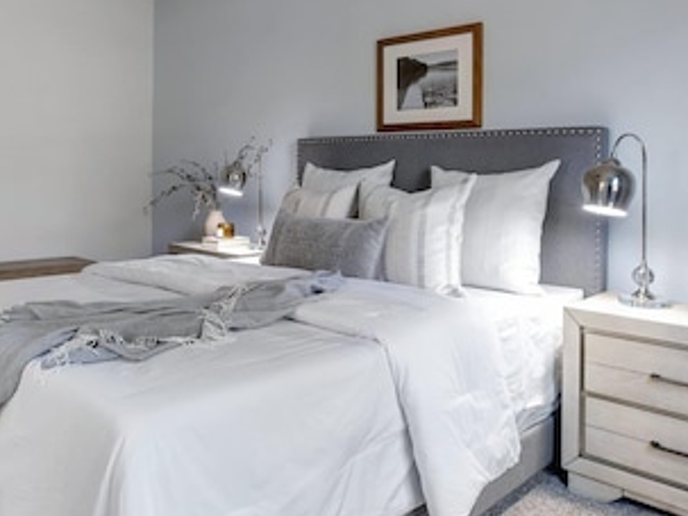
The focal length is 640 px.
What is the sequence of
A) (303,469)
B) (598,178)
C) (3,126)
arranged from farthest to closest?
1. (3,126)
2. (598,178)
3. (303,469)

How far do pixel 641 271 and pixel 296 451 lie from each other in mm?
1723

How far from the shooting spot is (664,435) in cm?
244

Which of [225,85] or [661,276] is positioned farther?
[225,85]

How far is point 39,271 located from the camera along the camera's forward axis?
4.20 meters

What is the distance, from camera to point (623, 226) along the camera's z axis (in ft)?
9.54

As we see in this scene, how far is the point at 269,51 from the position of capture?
13.9ft

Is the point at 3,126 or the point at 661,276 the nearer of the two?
the point at 661,276

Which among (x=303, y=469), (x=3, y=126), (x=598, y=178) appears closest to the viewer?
(x=303, y=469)

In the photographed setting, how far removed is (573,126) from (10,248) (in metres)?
3.81

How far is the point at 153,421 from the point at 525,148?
229 centimetres

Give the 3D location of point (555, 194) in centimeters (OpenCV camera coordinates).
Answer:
(92, -30, 298)

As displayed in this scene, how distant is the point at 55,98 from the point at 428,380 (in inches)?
153

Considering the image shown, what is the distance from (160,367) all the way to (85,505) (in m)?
0.38

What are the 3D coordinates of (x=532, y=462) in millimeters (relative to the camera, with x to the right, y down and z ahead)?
(683, 742, 2635)

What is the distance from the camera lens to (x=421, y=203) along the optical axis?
287cm

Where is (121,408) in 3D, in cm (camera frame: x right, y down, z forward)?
(-47, 31, 134)

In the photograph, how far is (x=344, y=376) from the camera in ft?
5.63

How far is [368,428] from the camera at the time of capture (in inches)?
69.6

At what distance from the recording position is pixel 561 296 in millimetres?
2846

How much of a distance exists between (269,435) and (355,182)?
6.90 ft

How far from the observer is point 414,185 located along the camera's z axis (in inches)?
135

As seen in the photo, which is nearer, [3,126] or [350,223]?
[350,223]
